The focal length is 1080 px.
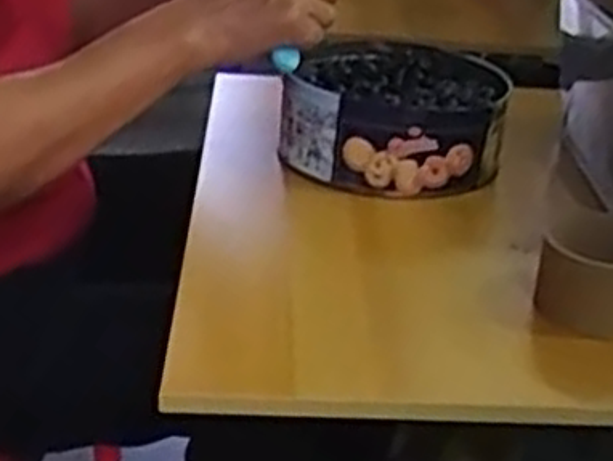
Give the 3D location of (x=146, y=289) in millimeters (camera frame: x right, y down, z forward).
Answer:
(-141, 52, 953)

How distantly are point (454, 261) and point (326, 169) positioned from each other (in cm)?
15.3

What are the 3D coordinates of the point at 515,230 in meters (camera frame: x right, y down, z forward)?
(0.162, 0.000, 0.835)

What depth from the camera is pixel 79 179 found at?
1.045 meters

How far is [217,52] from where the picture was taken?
0.793 metres

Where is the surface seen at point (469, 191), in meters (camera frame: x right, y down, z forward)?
(0.141, -0.033, 0.930)

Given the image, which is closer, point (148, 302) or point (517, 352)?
point (517, 352)

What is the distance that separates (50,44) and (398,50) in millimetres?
327

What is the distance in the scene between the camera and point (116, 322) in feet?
3.117

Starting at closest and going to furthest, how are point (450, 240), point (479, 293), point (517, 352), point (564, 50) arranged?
point (517, 352) < point (479, 293) < point (450, 240) < point (564, 50)

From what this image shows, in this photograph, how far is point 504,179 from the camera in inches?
38.13

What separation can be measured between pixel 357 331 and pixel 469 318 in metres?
0.073

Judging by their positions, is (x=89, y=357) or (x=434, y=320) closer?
(x=434, y=320)

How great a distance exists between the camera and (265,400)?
0.592m

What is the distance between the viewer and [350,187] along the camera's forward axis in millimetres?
886

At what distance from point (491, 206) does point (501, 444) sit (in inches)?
24.48

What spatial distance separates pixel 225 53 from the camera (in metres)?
0.792

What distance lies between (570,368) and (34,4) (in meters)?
0.559

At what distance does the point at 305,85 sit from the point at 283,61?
0.066 metres

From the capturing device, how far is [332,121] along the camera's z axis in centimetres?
88.3

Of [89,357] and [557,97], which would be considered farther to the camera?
[557,97]

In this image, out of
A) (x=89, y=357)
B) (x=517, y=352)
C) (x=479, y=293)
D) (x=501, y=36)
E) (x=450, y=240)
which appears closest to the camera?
(x=517, y=352)

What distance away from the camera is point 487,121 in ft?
2.982
